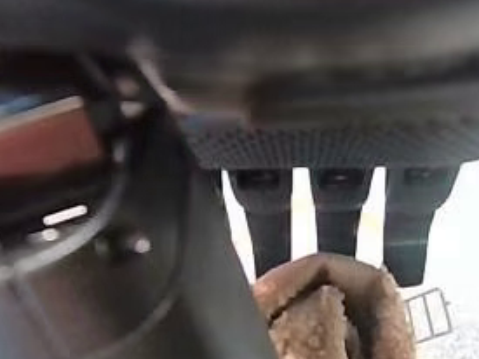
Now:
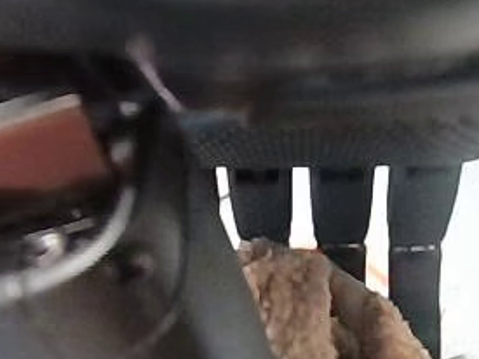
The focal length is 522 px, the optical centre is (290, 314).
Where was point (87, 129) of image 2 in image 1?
on the gripper
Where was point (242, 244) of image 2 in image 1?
hidden
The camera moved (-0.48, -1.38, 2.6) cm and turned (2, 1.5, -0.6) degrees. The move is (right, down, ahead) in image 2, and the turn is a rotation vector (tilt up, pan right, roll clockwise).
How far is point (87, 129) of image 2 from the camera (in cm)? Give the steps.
Match in image 1: it moves with the camera, so can't triangulate
Estimated depth: about 5.2 cm
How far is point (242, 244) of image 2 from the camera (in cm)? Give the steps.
Match in image 1: hidden, so can't triangulate
Estimated depth: about 13.3 cm
